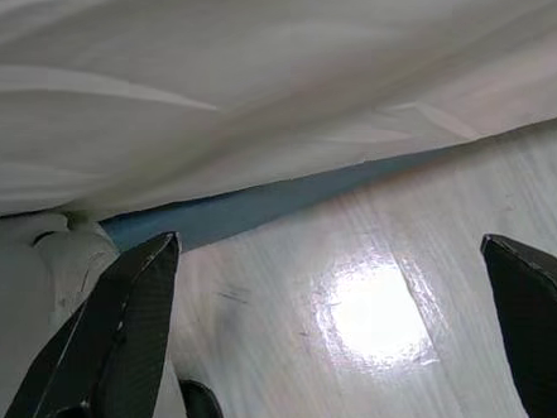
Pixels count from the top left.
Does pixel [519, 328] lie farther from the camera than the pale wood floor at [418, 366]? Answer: No.
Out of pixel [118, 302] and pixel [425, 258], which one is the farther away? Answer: pixel [425, 258]
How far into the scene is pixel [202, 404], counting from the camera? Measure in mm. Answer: 456
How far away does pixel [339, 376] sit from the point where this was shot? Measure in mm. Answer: 483
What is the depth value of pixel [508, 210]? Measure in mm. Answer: 506
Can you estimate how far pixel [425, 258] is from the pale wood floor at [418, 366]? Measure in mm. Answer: 102
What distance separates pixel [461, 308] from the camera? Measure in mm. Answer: 495
